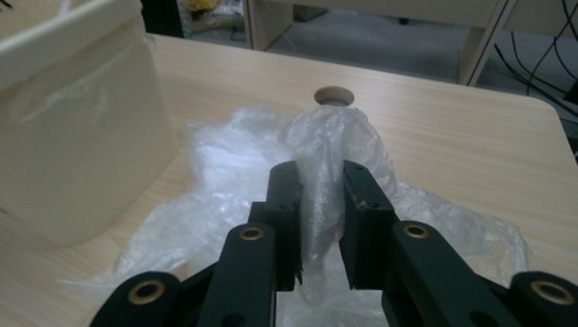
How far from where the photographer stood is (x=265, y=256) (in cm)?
6.2

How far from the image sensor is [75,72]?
182mm

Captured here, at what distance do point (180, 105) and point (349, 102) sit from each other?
21.3 centimetres

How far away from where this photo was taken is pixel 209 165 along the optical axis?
20.8cm

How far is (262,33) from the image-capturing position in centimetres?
180.0

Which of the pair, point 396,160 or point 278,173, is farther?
point 396,160

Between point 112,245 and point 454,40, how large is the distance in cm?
231.6

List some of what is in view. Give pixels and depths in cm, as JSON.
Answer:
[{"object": "plastic bag", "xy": [326, 164], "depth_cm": 9.8}, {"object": "bin", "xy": [75, 128], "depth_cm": 19.1}]

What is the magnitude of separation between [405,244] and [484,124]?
33.6 cm

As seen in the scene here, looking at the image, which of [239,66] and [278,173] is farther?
[239,66]

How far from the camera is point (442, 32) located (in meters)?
2.04

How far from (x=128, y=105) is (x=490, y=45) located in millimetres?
1626

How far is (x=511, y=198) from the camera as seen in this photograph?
260mm

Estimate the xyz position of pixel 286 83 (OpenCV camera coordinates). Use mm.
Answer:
(-1, -109, 397)

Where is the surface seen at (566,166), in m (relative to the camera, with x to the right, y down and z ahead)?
(0.271, 0.002, 0.285)

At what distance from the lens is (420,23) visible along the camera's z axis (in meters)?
2.14

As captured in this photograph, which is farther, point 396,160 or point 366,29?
point 366,29

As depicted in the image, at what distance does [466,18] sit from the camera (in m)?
1.31
